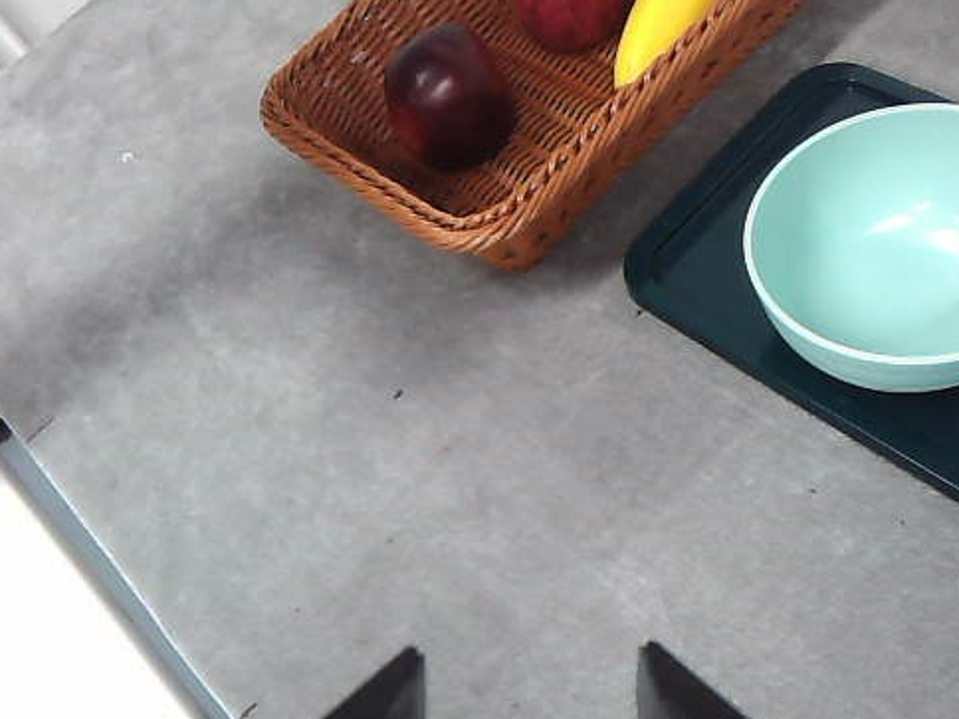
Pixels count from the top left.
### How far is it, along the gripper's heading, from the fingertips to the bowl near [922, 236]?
28.4 cm

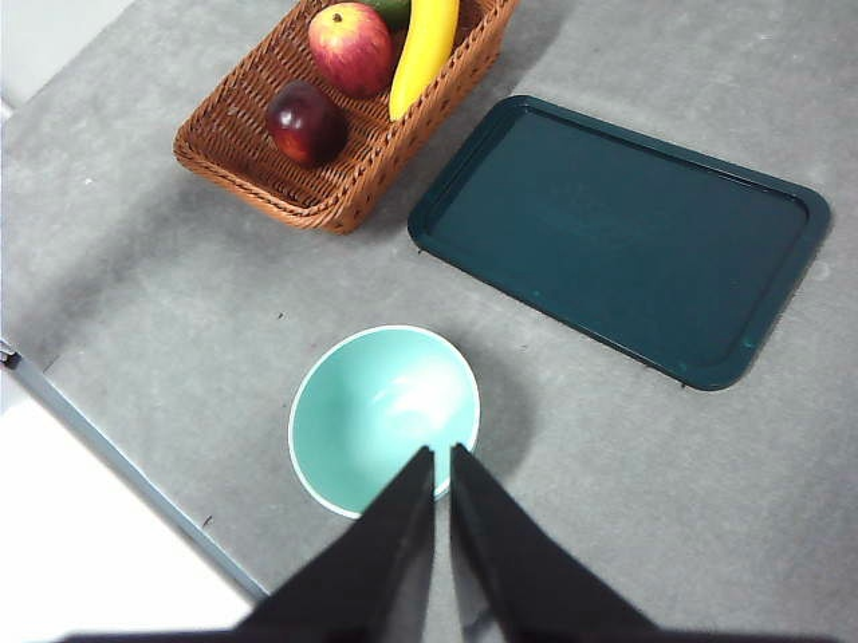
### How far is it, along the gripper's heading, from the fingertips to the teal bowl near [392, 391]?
26.7 cm

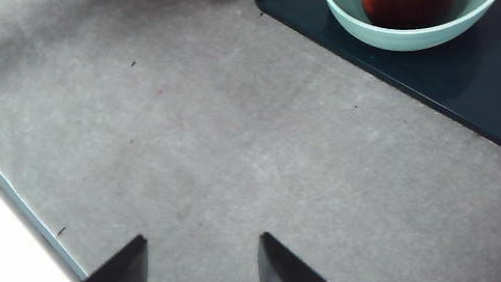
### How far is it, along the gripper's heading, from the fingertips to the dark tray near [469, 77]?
21.3 cm

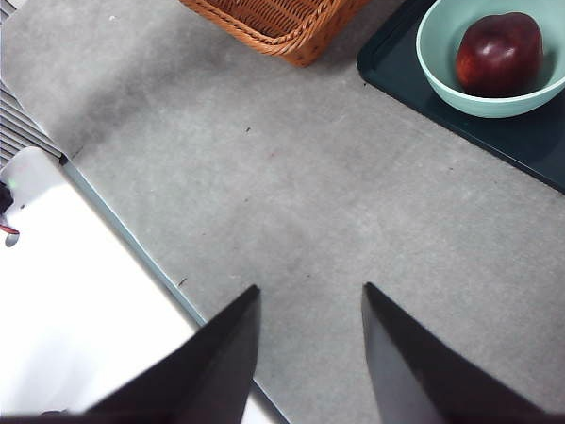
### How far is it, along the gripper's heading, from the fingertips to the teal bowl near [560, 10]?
24.8 cm

